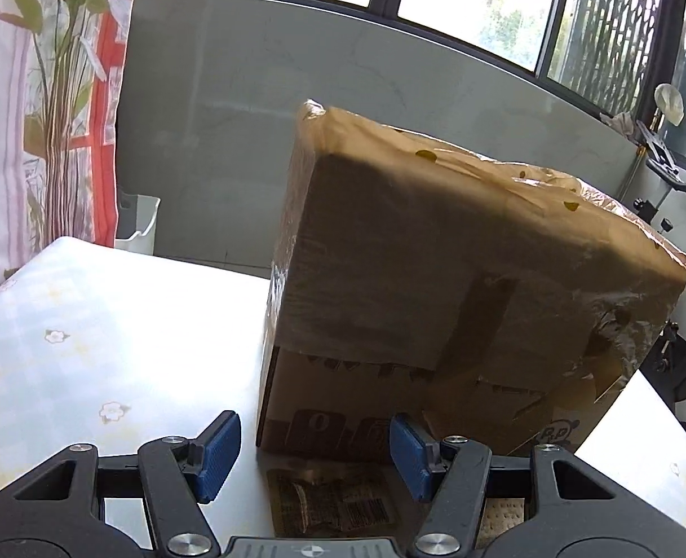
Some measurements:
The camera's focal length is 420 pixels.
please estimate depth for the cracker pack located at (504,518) 9.8 inches.
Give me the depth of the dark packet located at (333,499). 10.1 inches.
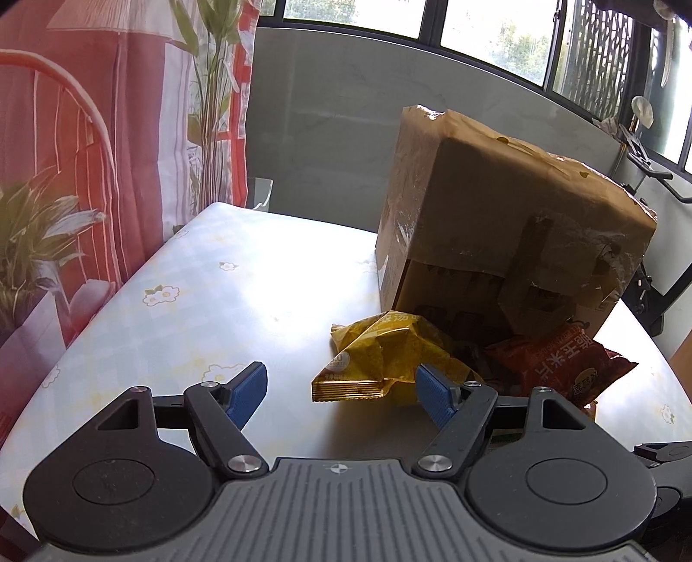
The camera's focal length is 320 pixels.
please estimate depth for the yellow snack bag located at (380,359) 9.1 inches.
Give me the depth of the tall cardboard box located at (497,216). 9.7 inches.
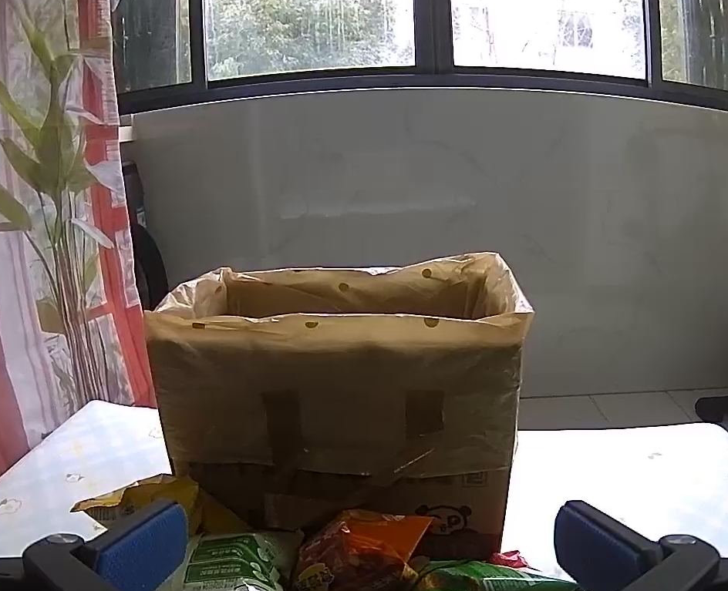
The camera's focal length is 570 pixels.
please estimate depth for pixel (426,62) 66.1 inches.
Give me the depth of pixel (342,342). 16.2 inches.
